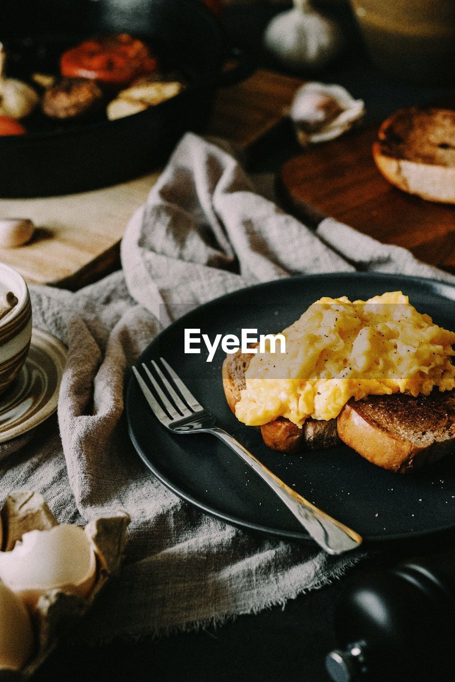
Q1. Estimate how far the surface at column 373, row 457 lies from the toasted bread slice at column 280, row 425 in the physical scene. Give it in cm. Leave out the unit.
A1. 5.3

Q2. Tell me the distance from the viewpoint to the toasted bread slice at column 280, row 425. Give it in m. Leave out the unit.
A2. 0.563

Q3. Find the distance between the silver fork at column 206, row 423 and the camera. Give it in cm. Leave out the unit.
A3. 58.5

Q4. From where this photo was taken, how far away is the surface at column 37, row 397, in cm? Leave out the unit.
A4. 62.4

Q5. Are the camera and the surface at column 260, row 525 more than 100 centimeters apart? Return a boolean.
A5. False

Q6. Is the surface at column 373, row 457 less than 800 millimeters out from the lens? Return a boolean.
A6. True

